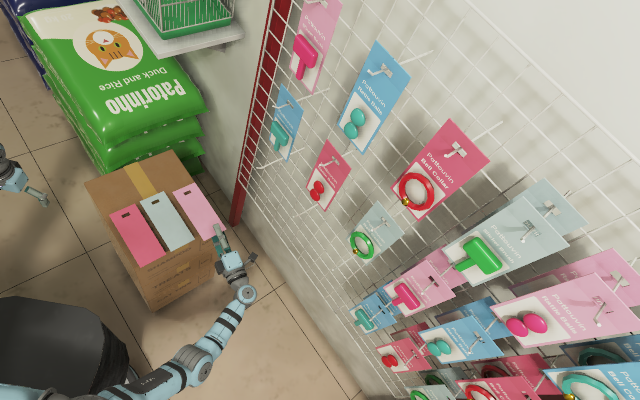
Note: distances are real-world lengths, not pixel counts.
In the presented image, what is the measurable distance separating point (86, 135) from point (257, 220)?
0.781 meters

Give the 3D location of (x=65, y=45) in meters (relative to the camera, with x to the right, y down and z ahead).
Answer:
(-0.959, -0.582, 1.418)

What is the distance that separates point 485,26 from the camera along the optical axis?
0.609 m

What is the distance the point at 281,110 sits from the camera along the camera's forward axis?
0.841m

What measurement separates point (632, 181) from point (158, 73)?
1508mm

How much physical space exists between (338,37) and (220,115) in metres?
0.848

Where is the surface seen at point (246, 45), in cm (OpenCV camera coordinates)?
(-23.2, -48.7, 118.5)

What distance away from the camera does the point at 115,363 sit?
1.090 meters

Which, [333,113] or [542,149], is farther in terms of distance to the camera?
[333,113]

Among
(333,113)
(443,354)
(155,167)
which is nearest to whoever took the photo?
(443,354)

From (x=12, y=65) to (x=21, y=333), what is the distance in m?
1.766

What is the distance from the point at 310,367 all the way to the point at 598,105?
1.527 metres

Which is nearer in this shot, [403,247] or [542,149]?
[542,149]

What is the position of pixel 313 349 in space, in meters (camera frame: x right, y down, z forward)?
(-0.030, 0.691, 1.739)

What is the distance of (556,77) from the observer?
0.564 metres

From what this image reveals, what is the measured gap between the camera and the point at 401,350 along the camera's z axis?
901 millimetres

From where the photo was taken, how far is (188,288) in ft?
5.436

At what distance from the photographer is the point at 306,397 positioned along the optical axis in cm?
163.4

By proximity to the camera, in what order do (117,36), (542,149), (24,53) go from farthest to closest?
(24,53), (117,36), (542,149)

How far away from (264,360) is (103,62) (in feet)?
4.520

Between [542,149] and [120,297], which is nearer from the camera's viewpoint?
[542,149]

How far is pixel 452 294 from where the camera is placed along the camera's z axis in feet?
2.191

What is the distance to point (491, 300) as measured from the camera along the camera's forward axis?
0.685 m
